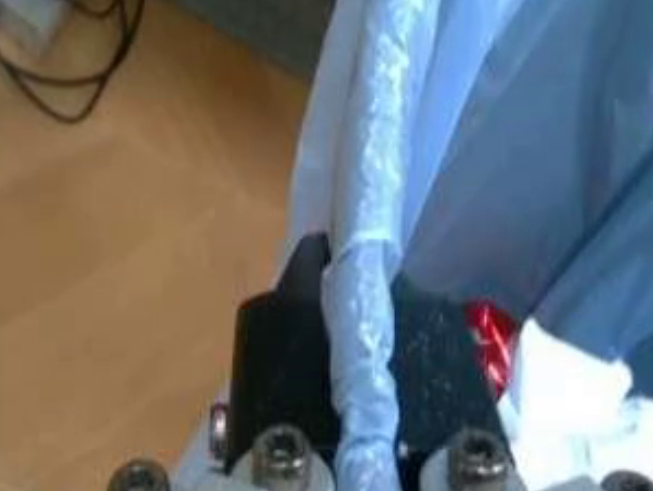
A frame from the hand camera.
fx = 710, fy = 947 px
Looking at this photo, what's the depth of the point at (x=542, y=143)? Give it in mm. About 225 mm.
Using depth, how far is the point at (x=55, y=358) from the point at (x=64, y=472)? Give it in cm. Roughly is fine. approx 11 cm
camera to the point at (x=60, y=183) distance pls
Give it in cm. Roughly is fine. Maybe 92 cm.
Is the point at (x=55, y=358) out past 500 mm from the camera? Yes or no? Yes.
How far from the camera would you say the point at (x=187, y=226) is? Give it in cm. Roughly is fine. Maybe 98 cm.
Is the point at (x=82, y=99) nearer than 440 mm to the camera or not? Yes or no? No.
